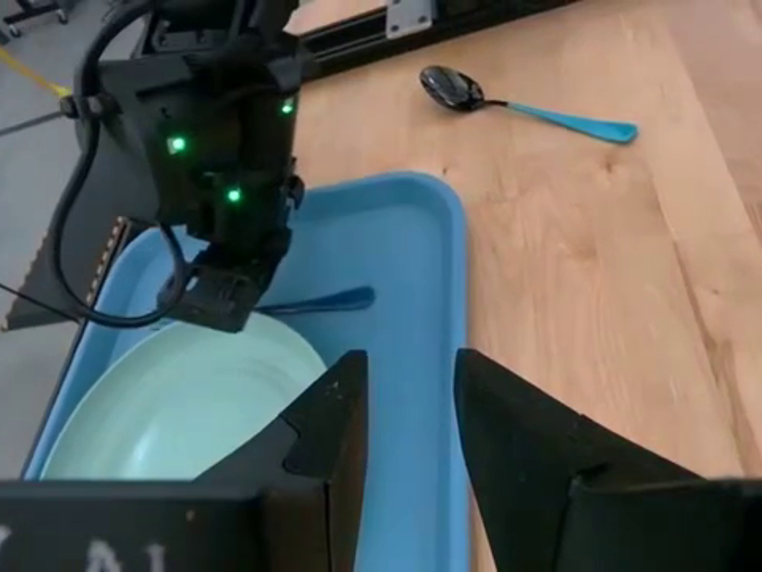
**Question:** Would a small pan to the right move the spoon located at 578,123 closer to the edge of the picture?
**Answer:** no

**Question:** To push the spoon located at 578,123 out of the shot without it ever being centred, should the camera turn right or left?
**Answer:** left

**Question:** Rotate this image 180 degrees: would the handle located at 329,299 then appear higher than the spoon located at 578,123?
**Answer:** yes

**Question:** If the picture loses rows of pixels from its bottom, does the spoon located at 578,123 outlast the handle located at 329,299?
**Answer:** yes

